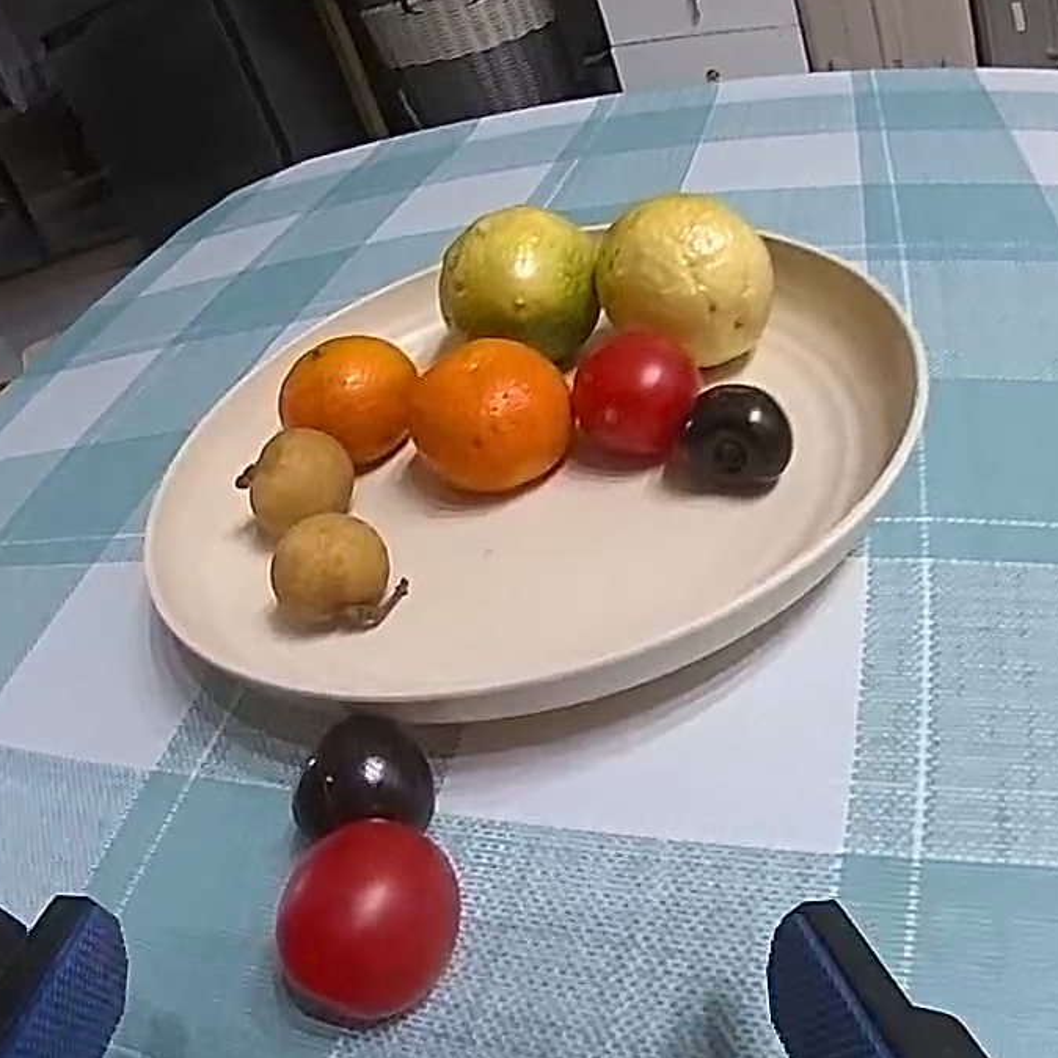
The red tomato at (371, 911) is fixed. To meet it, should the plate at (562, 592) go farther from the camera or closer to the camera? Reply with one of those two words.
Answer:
Closer
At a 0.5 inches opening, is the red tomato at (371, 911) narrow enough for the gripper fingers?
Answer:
No
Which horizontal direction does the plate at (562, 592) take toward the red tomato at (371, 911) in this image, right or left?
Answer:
Left
